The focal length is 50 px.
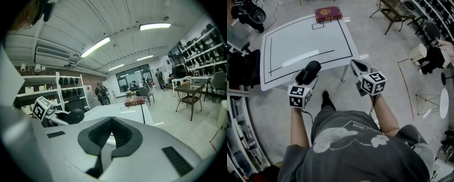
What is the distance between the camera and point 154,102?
2.038 m

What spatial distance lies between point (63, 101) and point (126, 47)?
3.590m

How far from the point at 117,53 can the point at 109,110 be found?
10.299 ft

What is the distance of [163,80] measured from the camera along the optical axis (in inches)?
114.40

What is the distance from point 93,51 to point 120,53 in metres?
1.531

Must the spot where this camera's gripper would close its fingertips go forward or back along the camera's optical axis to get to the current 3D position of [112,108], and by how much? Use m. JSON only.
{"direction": "forward", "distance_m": 0.523}

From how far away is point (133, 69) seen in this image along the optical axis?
437.5 cm

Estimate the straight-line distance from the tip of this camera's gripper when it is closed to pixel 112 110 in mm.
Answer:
517

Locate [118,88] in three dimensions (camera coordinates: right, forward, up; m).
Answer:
(0.463, 4.639, 0.158)

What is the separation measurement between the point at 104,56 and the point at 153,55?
321.3 cm

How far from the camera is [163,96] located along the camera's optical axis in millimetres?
2228

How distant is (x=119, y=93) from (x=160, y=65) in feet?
15.249

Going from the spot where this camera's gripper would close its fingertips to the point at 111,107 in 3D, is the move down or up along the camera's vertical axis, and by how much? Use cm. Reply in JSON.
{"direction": "down", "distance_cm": 17.8}

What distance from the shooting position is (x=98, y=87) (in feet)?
8.150

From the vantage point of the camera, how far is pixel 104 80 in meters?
5.177

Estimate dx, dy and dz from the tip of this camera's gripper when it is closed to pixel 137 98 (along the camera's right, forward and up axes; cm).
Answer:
(28.6, 48.8, -4.7)

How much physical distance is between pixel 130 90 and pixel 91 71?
8.787ft

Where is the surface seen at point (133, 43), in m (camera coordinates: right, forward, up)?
(0.971, 2.046, 2.277)

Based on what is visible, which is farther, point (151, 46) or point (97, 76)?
point (97, 76)

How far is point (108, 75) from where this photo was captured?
4.874m

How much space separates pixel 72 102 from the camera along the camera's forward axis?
1.335 metres

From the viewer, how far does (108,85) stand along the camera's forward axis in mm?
4695

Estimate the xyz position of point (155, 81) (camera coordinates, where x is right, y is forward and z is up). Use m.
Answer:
(3.691, 4.004, 0.755)

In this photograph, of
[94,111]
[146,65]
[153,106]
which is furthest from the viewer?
[146,65]

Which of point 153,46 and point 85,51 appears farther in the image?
point 153,46

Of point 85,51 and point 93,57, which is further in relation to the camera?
point 93,57

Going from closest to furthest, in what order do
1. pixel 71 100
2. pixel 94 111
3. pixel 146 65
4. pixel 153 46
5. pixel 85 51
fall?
pixel 94 111, pixel 71 100, pixel 85 51, pixel 153 46, pixel 146 65
